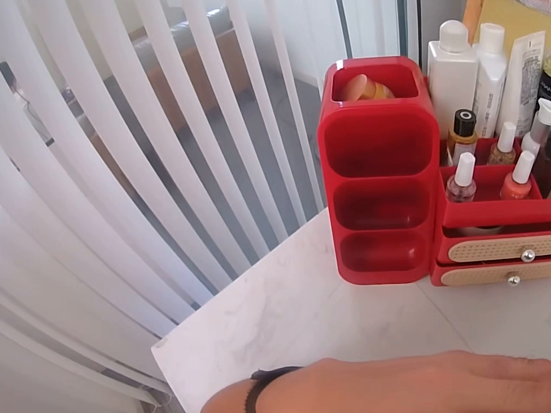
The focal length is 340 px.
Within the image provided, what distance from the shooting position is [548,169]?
0.265 m

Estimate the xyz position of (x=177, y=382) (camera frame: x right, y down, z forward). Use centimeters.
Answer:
(-15.2, 25.4, 42.9)

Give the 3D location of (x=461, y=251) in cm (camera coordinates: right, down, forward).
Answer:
(20.4, 5.0, 32.7)

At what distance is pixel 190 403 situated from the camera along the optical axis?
15.80 inches

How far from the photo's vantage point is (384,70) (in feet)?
1.132

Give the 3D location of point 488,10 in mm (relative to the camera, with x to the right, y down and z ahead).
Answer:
(524, -514, 621)

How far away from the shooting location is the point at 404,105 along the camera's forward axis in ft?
0.973

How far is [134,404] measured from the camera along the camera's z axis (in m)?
1.096

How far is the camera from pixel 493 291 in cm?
38.6

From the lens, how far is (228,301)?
49.3 centimetres

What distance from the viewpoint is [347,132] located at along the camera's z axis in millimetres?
329

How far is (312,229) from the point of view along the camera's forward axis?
20.78 inches
